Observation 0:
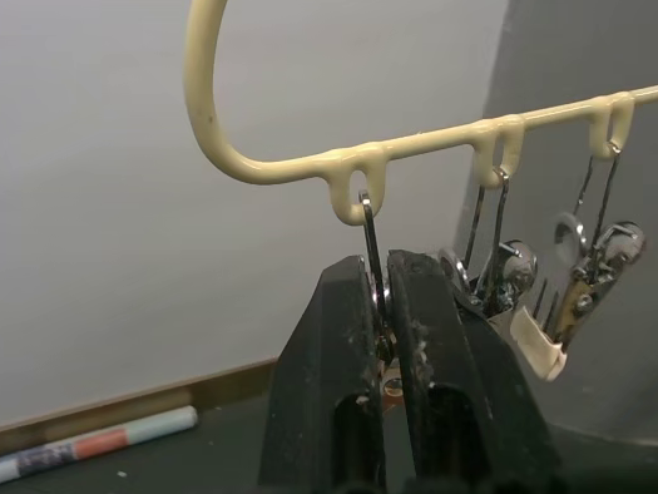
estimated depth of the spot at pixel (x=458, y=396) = 0.063 metres
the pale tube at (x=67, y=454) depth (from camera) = 0.930 metres
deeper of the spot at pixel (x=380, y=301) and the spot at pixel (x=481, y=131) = The spot at pixel (x=481, y=131)
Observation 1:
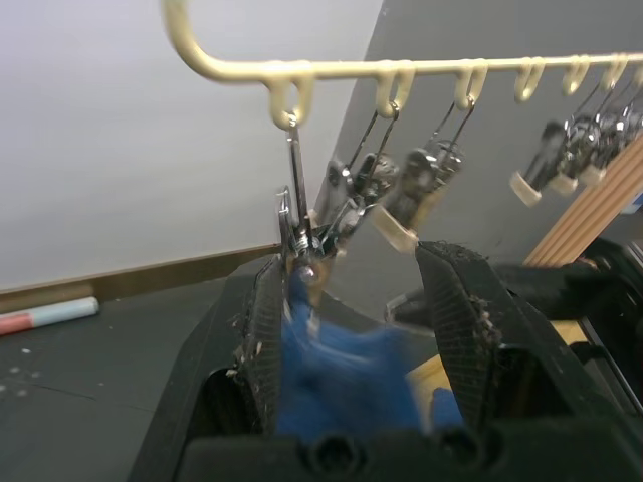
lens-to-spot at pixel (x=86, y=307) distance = 0.927 metres
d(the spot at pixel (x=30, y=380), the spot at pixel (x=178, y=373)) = 0.971 metres
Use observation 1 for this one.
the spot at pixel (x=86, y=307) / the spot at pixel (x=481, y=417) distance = 1.045 metres
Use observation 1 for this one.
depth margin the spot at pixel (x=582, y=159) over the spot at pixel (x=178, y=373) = 0.132 metres
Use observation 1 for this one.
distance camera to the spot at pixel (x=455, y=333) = 0.079 metres
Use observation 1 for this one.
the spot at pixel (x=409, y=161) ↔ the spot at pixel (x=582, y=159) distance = 0.129 metres
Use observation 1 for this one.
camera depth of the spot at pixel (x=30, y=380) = 0.802 metres
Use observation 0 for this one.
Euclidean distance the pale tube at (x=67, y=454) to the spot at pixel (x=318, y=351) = 1.056 metres
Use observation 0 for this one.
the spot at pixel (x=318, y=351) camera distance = 0.071 metres
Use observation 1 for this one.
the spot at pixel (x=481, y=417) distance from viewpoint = 0.070 metres
